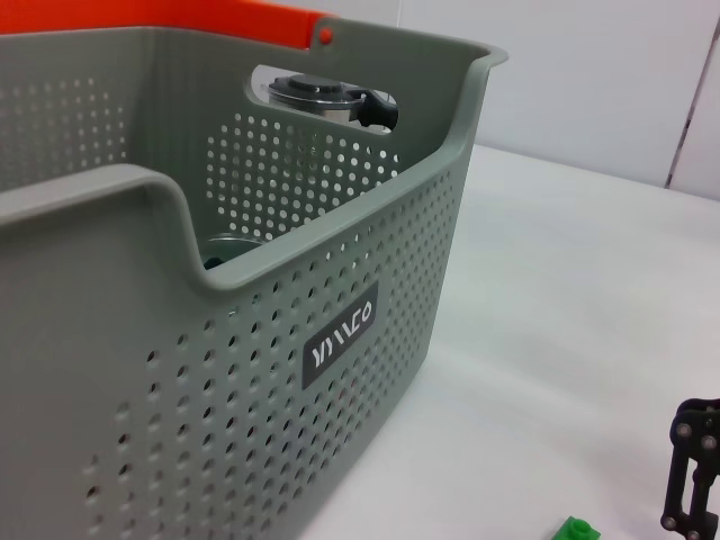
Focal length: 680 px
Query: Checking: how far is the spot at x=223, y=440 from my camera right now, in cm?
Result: I'd estimate 21.5 centimetres.
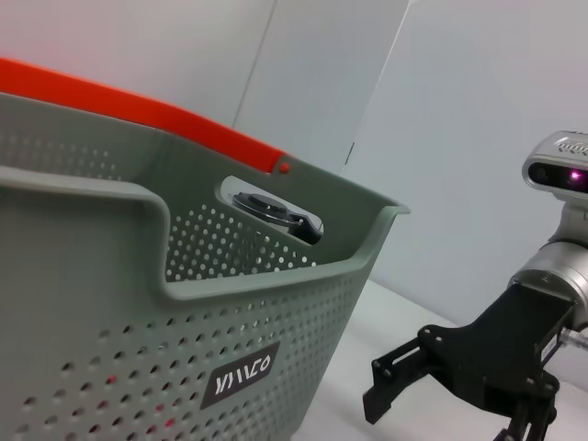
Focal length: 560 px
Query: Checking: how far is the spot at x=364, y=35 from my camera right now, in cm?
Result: I'd estimate 85.8 centimetres.
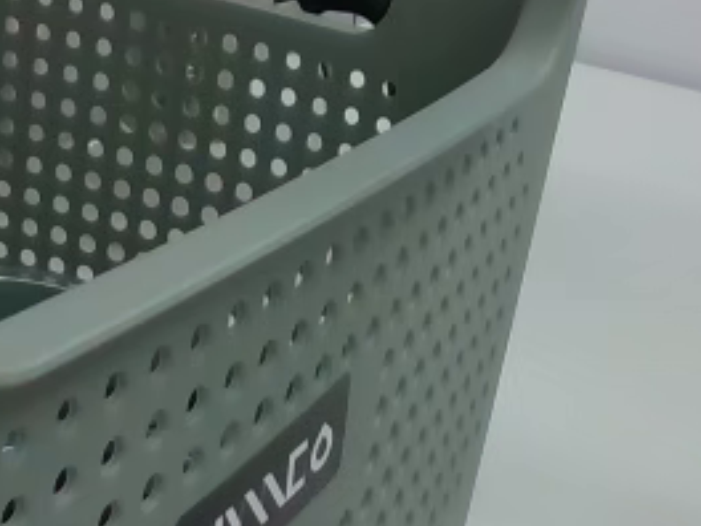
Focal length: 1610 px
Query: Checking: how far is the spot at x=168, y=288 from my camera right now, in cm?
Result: I'd estimate 20.1 centimetres.
